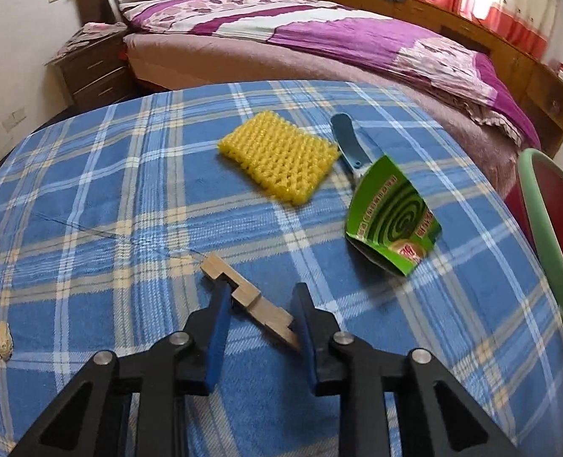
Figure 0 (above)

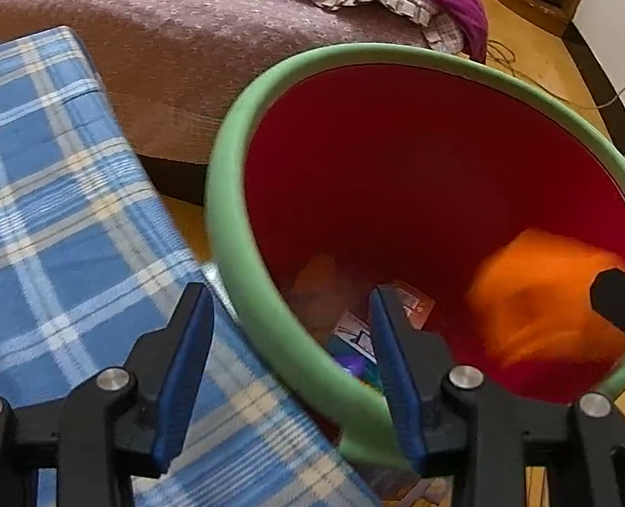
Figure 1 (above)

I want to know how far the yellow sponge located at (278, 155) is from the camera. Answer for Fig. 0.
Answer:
17.6 centimetres.
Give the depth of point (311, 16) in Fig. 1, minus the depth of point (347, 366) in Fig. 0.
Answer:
45.3 centimetres.
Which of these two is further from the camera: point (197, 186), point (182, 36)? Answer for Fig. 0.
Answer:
Point (182, 36).
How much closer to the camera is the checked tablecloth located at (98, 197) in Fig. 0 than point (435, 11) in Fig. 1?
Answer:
34.6 centimetres.
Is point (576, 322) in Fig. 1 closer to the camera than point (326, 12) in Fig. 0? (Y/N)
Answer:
Y.
